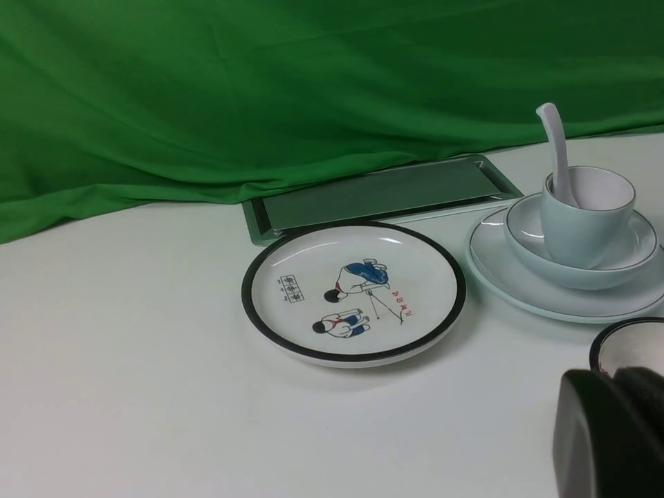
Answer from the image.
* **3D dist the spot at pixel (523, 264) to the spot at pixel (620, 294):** 3 in
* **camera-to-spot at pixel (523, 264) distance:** 21 in
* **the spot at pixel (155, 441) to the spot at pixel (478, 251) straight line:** 13 in
